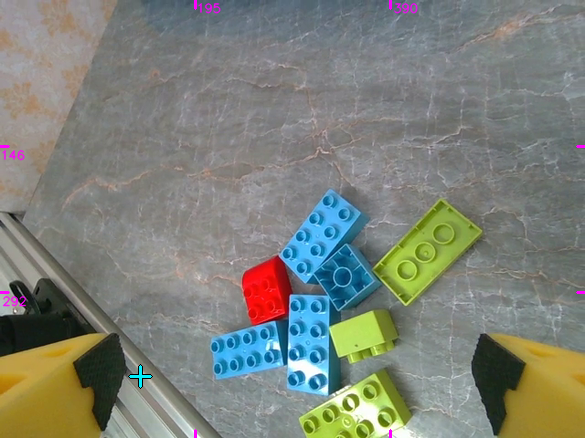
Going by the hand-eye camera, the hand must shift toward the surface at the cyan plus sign down.
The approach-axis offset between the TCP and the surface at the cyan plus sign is 17.0 centimeters.
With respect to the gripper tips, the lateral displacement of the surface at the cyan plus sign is 15.0 centimeters to the left.
